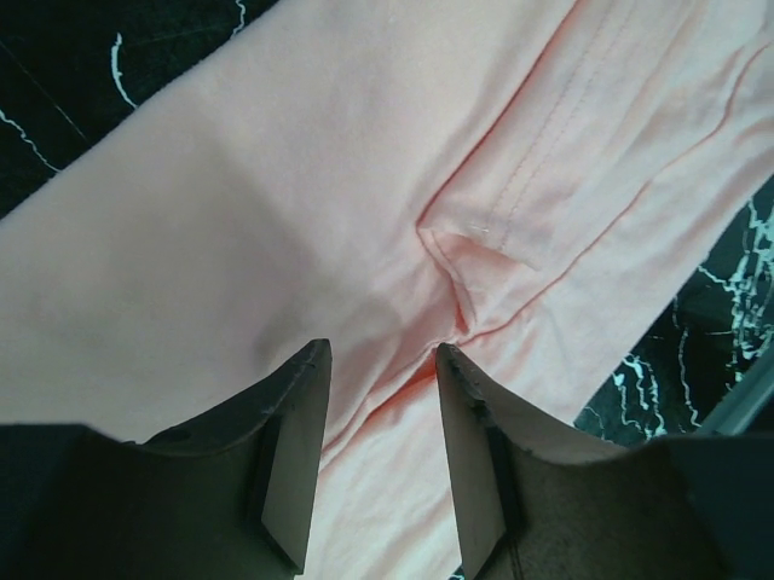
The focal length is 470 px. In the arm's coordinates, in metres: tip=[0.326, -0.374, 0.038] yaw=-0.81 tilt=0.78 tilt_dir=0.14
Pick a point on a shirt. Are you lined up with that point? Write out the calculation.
Shirt: at (243, 218)
Spot straight below the gripper: (358, 338)
Error right in the image ≈ -0.036 m
Error up in the image ≈ 0.043 m
Image right, in the arm's axes = (cos(yaw), sin(yaw)) = (cos(-0.81), sin(-0.81)) = (0.689, -0.724)
Image up, in the arm's axes = (-sin(yaw), cos(yaw)) = (0.724, 0.689)
Move = error right × image right + error up × image up = -0.036 × (0.689, -0.724) + 0.043 × (0.724, 0.689) = (0.006, 0.056) m
Target = tip + move = (0.326, -0.374) + (0.006, 0.056) = (0.332, -0.318) m
Distance to move = √(0.006² + 0.056²) = 0.056 m
Lined up (within 0.02 m)? 0.056 ≥ 0.02, so no
